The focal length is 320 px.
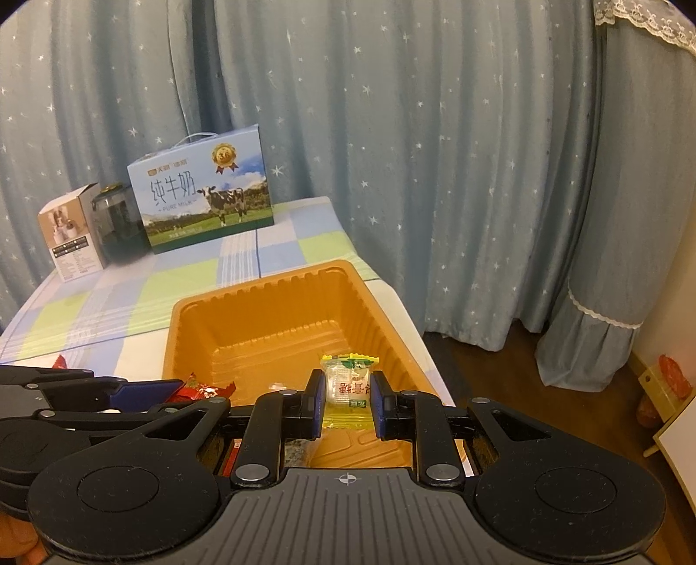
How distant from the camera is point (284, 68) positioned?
2.041 feet

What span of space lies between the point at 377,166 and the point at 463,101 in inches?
13.60

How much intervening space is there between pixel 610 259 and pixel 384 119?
809 mm

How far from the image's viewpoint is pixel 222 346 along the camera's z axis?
1.213 ft

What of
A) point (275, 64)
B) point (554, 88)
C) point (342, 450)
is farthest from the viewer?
point (554, 88)

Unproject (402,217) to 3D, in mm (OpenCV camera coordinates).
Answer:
(158, -239, 914)

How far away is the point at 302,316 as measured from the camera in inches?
15.22

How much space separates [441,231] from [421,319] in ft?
1.280

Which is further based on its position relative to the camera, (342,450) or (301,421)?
(342,450)

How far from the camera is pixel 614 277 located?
0.789 meters

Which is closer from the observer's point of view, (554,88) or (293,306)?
(293,306)

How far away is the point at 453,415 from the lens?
8.5 centimetres

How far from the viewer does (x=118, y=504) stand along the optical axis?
3.9 cm

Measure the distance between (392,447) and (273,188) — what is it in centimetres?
71.5

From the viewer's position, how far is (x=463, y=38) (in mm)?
645

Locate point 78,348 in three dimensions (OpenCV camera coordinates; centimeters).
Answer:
(-42.3, 7.5, 37.9)

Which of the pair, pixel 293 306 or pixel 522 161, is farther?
pixel 522 161

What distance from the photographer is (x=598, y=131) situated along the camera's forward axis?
0.757m

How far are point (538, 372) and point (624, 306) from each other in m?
0.489

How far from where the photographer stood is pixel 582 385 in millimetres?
1053

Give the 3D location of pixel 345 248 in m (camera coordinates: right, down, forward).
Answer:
(-0.003, -0.086, 0.534)

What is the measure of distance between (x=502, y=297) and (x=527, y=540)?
1.216 metres

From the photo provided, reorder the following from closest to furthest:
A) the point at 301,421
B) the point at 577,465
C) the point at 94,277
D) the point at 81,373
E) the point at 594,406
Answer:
the point at 577,465 < the point at 301,421 < the point at 81,373 < the point at 94,277 < the point at 594,406
